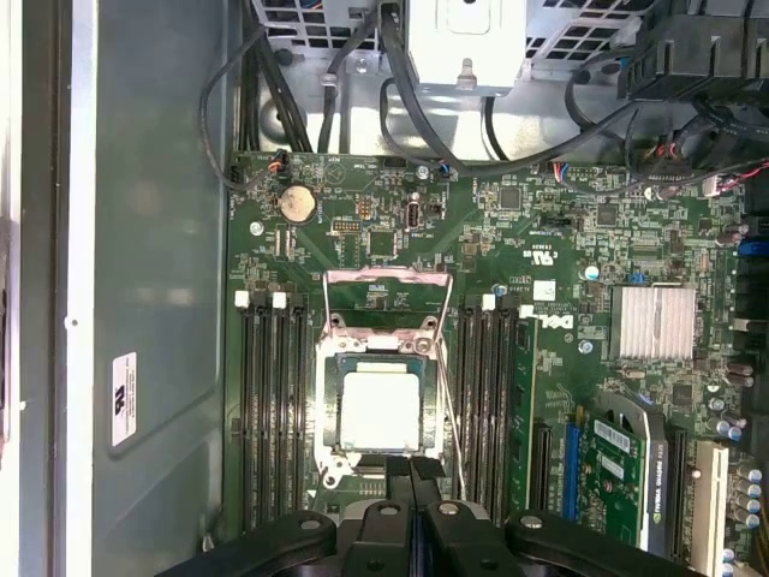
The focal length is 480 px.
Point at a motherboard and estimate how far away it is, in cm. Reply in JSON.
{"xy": [517, 329], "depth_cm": 27.4}
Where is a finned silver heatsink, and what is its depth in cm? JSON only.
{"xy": [653, 317], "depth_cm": 27.7}
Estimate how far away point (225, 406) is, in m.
0.281
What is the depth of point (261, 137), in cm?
29.3
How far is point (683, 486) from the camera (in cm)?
28.4
